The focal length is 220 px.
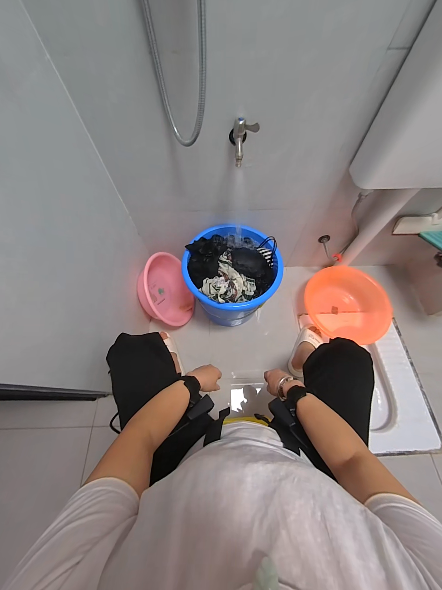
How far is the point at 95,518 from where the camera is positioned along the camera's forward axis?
19.8cm

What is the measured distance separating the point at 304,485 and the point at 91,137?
2.599ft

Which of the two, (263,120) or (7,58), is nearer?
(7,58)

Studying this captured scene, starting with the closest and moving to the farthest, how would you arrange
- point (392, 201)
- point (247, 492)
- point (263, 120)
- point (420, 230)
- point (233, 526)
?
point (233, 526), point (247, 492), point (263, 120), point (392, 201), point (420, 230)

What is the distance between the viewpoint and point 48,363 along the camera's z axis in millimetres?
415

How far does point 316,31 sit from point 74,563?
807mm

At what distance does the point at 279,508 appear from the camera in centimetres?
20.6

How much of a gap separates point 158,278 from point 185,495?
80.2cm

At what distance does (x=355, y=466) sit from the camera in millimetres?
314

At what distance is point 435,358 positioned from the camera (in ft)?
3.183

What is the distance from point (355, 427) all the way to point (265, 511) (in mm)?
372

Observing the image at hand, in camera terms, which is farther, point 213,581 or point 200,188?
point 200,188

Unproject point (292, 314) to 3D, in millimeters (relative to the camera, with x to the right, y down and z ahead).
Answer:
(324, 90, 986)

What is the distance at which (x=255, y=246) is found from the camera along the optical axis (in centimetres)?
81.2

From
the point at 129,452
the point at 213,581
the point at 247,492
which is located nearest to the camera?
the point at 213,581

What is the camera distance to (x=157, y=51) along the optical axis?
422 mm

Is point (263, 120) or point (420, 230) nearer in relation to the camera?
point (263, 120)

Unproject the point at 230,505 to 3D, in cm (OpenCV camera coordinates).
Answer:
(0.9, 19.8, 20.5)

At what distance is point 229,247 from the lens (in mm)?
786

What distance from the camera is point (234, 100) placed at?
0.511m

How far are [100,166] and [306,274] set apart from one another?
35.94 inches

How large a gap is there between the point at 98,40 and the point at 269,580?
792 millimetres

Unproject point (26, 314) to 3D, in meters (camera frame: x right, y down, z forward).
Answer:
(-0.321, 0.033, 0.358)
